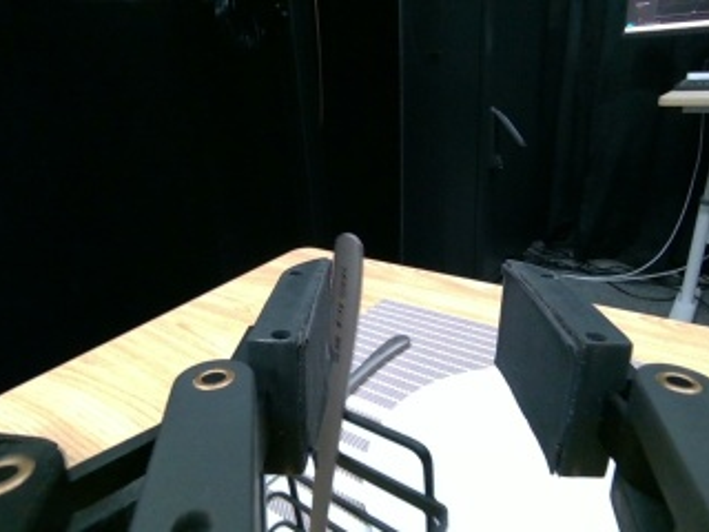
### What distance separates the point at (x=561, y=176) from the camera?
1.98 m

### What distance separates the point at (x=430, y=205) from the camera?
1.57 m

### What distance separates the point at (x=512, y=451) from the camera?
0.31 m

### What distance separates the point at (x=588, y=131) from the camera?
1.86 m

### What distance separates the point at (x=386, y=502) from the camera?
0.28 m

